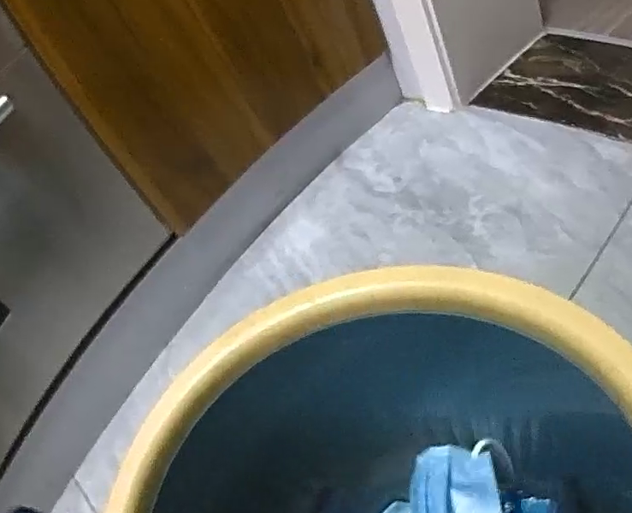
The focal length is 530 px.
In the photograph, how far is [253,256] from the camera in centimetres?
74.7

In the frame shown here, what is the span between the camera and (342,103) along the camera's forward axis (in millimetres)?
784

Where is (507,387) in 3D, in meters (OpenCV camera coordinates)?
(0.094, 0.064, 0.240)

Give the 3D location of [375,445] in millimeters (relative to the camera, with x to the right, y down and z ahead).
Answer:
(34, 114, 303)

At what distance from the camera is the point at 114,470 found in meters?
0.61

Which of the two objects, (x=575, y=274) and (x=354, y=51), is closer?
(x=575, y=274)

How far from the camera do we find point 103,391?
0.66 meters

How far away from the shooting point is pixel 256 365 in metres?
0.26

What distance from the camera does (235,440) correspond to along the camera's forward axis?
0.865ft

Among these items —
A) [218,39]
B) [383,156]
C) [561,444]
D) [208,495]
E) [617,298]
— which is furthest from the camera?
[383,156]

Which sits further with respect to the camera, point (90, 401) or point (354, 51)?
point (354, 51)

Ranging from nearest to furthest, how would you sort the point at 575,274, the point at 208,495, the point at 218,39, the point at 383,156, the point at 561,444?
the point at 561,444 → the point at 208,495 → the point at 575,274 → the point at 218,39 → the point at 383,156

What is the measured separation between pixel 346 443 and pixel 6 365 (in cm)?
46.8

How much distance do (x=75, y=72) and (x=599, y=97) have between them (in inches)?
27.54

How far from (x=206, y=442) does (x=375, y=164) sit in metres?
0.58

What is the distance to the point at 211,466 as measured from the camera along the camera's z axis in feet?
0.83

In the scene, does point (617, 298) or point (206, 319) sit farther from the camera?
point (206, 319)

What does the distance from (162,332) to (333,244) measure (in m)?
0.26

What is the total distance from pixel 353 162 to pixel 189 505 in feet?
2.05

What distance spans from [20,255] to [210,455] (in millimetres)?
412

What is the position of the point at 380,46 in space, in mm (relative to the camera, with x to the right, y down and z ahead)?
(85, -337, 792)

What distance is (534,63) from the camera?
0.81m

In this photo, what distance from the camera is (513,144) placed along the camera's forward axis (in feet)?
2.25
